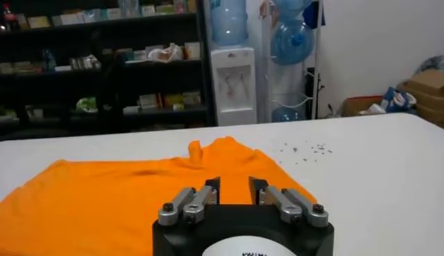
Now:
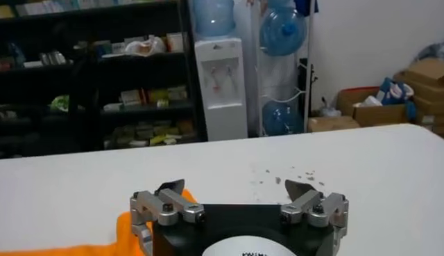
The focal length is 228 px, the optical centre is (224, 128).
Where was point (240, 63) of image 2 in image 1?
[252, 71]
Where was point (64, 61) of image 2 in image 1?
[90, 66]
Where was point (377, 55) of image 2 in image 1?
[381, 66]
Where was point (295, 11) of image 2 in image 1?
[303, 24]
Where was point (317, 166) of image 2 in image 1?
[325, 141]
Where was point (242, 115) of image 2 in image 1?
[253, 119]
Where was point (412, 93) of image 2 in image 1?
[415, 101]
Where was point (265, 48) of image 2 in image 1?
[275, 57]
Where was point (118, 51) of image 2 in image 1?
[139, 57]
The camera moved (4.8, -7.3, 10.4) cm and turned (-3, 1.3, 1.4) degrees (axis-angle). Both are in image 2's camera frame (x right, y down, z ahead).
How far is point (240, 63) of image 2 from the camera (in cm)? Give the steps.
Same point in image 1: (252, 71)
Lens distortion: small
Without the rotation = (252, 71) rotated by (3, -1.3, -1.4) degrees = (246, 58)
Disparity in x = 246 - 240 = 6 px, too small to triangulate
Depth ≈ 146.2 cm
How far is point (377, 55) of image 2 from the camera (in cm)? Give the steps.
Same point in image 1: (381, 66)
Lens distortion: small
Without the rotation = (381, 66) rotated by (3, -1.3, -1.4) degrees = (374, 50)
Disparity in y = 50 - 55 = -5 px, too small to triangulate
Depth ≈ 179.8 cm
